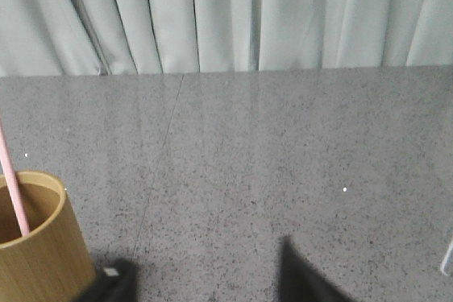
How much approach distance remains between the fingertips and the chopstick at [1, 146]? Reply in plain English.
The chopstick at [1, 146] is 18.4 centimeters ahead.

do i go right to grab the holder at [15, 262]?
Nope

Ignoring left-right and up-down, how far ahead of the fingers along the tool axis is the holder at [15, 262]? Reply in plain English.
About 12.3 centimeters along the axis.

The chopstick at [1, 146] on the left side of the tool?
Yep

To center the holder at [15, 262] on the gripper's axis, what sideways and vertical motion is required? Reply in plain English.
It's 12.1 centimeters left and 7.1 centimeters down.

